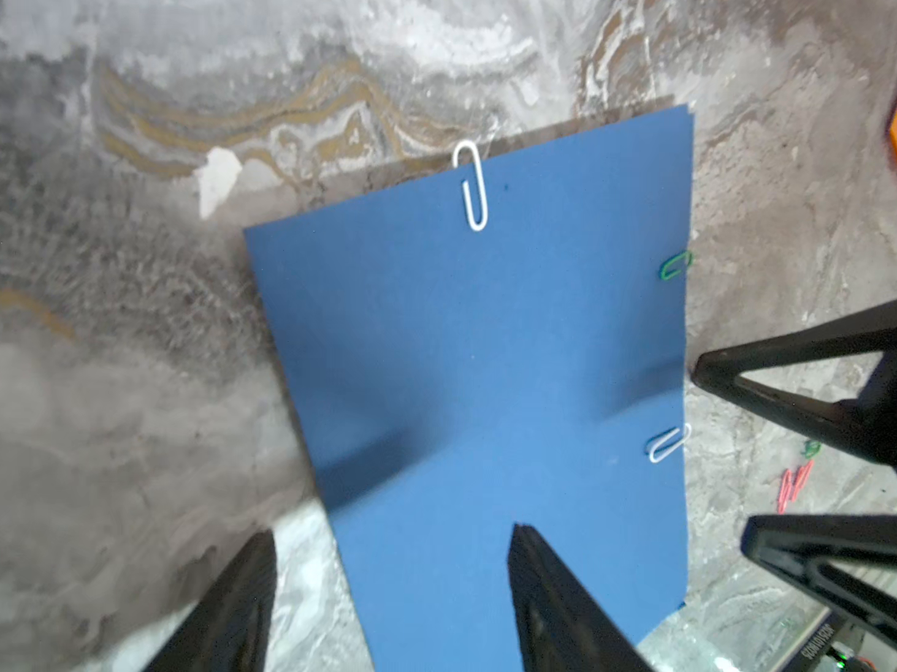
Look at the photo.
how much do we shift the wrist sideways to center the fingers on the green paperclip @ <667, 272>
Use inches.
right by 4 in

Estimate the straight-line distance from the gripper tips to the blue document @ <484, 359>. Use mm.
roughly 50 mm

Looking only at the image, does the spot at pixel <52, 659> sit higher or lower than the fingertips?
lower

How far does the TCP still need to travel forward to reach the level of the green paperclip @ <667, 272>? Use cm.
roughly 8 cm

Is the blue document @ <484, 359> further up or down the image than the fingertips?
up

